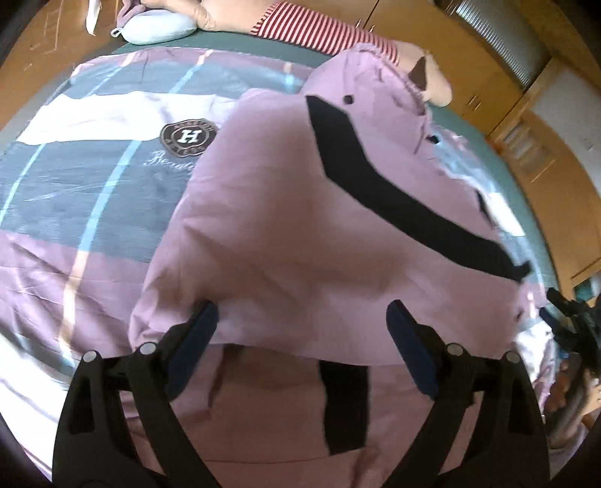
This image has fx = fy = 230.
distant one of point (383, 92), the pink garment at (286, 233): Point (383, 92).
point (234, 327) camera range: 5 inches.
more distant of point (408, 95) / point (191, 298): Point (408, 95).
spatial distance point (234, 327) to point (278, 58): 25 inches.
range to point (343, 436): 5 inches.
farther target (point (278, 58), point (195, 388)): Point (278, 58).
